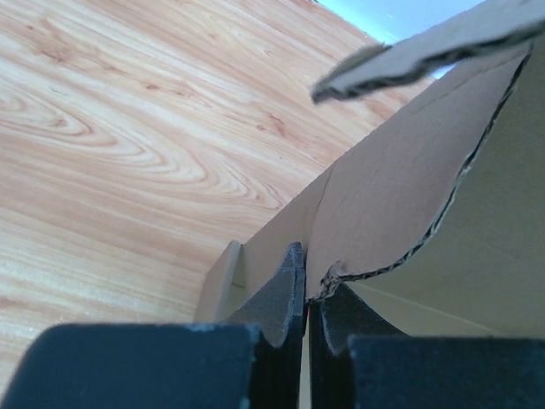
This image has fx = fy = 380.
- depth order the surface at [14, 208] vs the surface at [245, 190] - farther: the surface at [245, 190]
- the surface at [9, 193] compared to the surface at [120, 65], nearer: the surface at [9, 193]
- the surface at [49, 67] distance from viewpoint: 29.4 centimetres
- depth reading for the surface at [118, 261]: 24.9 centimetres
- distance from camera to the surface at [175, 98]: 32.8 centimetres
- Euclidean distance the surface at [49, 67] to the surface at [14, 208]: 11.6 centimetres
- est. distance the surface at [118, 261] to the surface at [9, 193]: 7.4 centimetres
